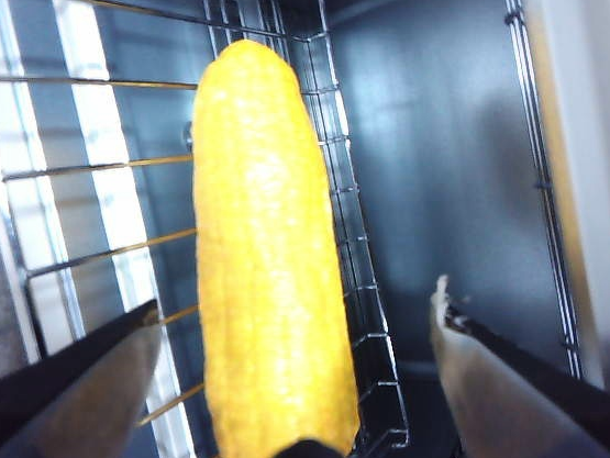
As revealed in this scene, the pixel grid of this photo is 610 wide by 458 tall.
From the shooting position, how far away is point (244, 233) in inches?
4.84

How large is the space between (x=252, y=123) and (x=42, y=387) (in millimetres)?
83

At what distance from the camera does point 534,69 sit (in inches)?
4.53

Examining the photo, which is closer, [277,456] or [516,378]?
[516,378]

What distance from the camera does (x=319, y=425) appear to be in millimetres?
111

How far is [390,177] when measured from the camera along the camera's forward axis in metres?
0.292

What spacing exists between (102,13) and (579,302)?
194mm

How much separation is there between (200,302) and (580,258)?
0.295 ft

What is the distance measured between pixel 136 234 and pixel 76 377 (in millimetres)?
124

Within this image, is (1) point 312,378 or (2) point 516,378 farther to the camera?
(1) point 312,378

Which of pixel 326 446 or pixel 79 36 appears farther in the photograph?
pixel 79 36

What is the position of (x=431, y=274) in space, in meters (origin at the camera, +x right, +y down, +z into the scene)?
(0.074, 0.026, 0.291)

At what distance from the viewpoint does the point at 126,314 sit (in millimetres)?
100

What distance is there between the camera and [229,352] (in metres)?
0.099

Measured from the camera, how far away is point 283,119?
0.135 meters

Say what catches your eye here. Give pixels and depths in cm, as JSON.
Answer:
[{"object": "corn", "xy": [269, 286], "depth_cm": 11.9}]

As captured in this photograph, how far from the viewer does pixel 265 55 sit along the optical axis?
5.59 inches

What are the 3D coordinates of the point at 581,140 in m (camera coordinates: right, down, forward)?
(0.059, -0.019, 0.106)
